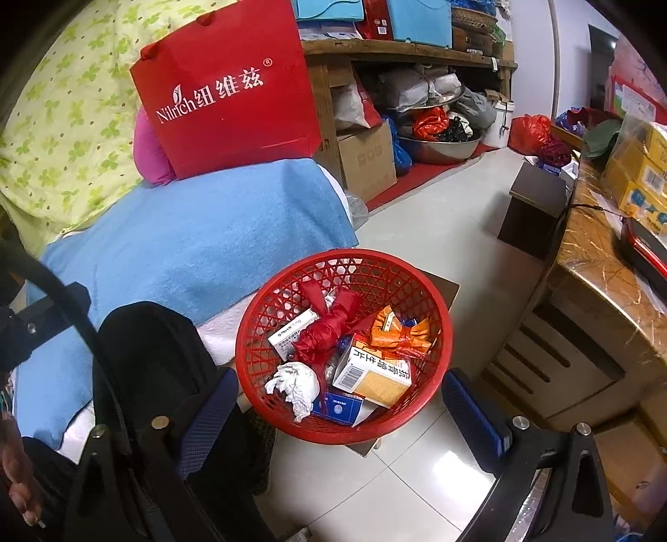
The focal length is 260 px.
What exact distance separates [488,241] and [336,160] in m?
0.59

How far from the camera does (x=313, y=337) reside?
0.992ft

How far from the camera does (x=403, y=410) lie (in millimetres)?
207

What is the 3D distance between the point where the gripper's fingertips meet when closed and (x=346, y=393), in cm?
17.0

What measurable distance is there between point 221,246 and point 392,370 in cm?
25.8

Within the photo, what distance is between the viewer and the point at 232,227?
324 millimetres

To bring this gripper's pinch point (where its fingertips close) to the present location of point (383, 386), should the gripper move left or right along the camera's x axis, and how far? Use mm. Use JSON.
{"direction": "right", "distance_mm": 48}

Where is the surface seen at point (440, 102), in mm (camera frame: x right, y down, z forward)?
(478, -880, 871)

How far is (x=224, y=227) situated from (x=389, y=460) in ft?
1.75

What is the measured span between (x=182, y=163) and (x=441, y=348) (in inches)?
23.45

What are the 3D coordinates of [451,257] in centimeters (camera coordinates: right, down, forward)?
(36.8, -11.4, 76.5)

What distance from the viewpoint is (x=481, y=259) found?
74.1cm

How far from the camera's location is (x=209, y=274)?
296 millimetres

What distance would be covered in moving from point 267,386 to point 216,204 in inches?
11.28

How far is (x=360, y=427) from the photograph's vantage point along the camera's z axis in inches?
9.69

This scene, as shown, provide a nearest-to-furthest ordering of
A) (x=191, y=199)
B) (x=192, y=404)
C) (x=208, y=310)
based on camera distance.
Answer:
(x=192, y=404) → (x=208, y=310) → (x=191, y=199)

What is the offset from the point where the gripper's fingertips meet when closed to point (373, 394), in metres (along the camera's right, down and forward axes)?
(0.038, 0.073, 0.133)

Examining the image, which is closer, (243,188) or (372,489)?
(243,188)

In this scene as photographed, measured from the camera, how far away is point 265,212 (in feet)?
1.09

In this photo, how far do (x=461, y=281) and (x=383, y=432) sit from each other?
0.63 metres

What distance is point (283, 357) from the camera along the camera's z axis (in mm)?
320

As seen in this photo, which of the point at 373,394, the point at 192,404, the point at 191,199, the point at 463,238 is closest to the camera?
the point at 192,404

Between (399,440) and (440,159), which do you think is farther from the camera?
(440,159)

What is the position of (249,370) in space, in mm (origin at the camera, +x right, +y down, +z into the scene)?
(-97, 85, 264)

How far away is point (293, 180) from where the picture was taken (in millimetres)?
372

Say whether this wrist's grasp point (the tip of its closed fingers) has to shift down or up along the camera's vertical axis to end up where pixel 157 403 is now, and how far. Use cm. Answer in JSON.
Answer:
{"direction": "down", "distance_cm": 5.1}
